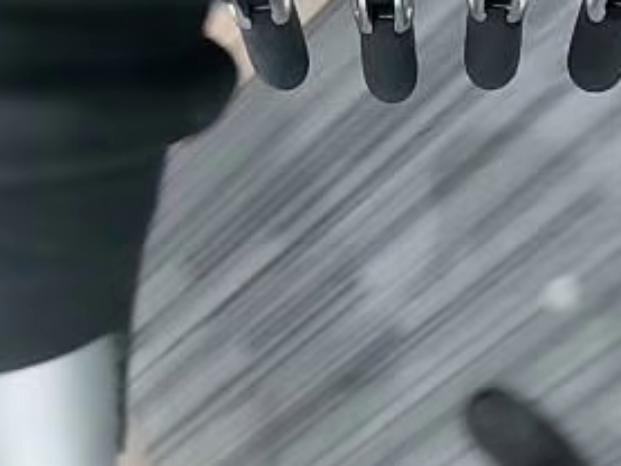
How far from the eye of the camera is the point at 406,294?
0.629 meters

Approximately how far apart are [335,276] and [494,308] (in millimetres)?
147

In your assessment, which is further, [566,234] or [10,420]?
[566,234]

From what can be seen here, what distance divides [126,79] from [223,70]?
0.013 metres

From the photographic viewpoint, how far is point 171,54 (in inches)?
2.49

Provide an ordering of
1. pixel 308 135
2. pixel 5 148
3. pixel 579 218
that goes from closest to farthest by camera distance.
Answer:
pixel 5 148 → pixel 579 218 → pixel 308 135

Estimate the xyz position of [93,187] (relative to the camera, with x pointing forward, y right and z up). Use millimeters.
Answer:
(63, -19, 4)

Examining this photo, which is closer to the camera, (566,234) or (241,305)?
(566,234)

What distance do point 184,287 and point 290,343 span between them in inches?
4.72

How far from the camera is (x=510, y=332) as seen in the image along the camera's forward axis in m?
0.601

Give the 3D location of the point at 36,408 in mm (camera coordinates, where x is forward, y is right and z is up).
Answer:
(73, -27, -18)

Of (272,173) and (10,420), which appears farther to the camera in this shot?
(272,173)

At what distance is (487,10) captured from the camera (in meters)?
0.158

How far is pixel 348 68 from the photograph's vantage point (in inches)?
25.41

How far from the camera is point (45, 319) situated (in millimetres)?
67

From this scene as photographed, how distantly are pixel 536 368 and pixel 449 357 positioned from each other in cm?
7.5

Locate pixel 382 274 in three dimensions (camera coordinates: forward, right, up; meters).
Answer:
(0.636, 0.065, -0.037)

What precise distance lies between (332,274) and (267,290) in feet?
0.217

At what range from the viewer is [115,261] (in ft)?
0.238

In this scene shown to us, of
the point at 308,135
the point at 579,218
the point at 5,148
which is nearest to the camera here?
the point at 5,148

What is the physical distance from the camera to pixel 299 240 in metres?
0.661

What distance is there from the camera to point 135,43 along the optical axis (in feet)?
0.197

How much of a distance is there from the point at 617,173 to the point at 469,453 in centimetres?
27.3
